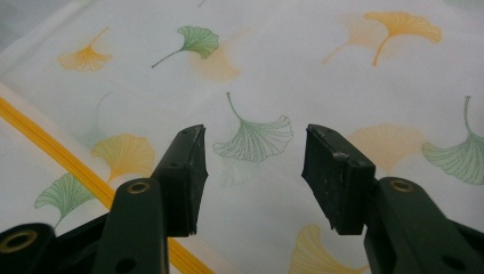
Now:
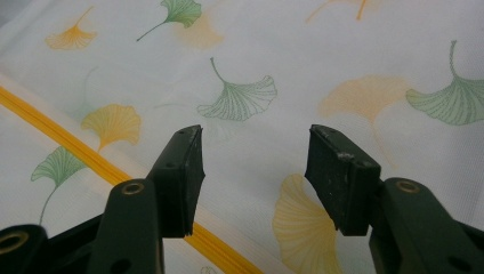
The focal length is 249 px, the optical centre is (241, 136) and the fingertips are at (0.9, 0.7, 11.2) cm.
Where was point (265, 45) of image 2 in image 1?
[282, 83]
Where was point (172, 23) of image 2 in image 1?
[189, 52]
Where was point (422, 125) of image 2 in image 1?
[439, 180]
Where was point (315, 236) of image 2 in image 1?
out of view
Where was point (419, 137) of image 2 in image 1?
[436, 193]
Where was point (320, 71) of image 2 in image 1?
[336, 115]
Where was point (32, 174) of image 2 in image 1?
[36, 200]
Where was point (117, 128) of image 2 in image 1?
[128, 160]
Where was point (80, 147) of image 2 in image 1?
[89, 176]
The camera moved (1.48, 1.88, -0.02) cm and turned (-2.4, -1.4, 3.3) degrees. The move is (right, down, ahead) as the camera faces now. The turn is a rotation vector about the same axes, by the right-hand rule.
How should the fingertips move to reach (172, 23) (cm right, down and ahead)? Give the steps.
Same point in image 1: (189, 52)
Lens distortion: small
Corrected for the turn = (189, 52) rotated by (2.4, 1.4, -3.3) degrees = (190, 44)
Disparity in y = 44 - 23 = 21 px
Pixels from centre = 44 - 136 = -92 px
Depth = (focal length * move down - pixels from centre * move ahead) / disparity = (249 * 1.88 - (-92) * (-0.02)) / 21 = (468.12 - 1.84) / 21 = 466.28 / 21 = 22.2 cm
Right of the camera = (x - centre x) * depth / focal length = (172 - 241) * 22.2 / 249 = -6.2 cm
Down from the camera = (y - centre y) * depth / focal length = (23 - 136) * 22.2 / 249 = -10.1 cm
From the fingertips = (right, down, depth) - fingertips = (-6.2, -10.1, 22.2) - (0.9, 0.7, 11.2) = (-7.1, -10.8, 11.0) cm
Between the fingers? no
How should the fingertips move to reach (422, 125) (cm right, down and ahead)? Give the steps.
Same point in image 1: (439, 180)
Lens distortion: small
Corrected for the turn = (439, 180) rotated by (2.4, 1.4, -3.3) degrees = (450, 158)
Disparity in y = 158 - 125 = 33 px
Pixels from centre = 158 - 136 = 22 px
Depth = (focal length * move down - pixels from centre * move ahead) / disparity = (249 * 1.88 - 22 * (-0.02)) / 33 = (468.12 - (-0.44)) / 33 = 468.56 / 33 = 14.2 cm
Right of the camera ≈ 10.5 cm
Down from the camera ≈ -0.7 cm
From the fingertips = (right, down, depth) - fingertips = (10.5, -0.7, 14.2) - (0.9, 0.7, 11.2) = (9.6, -1.4, 3.0) cm
Between the fingers? no
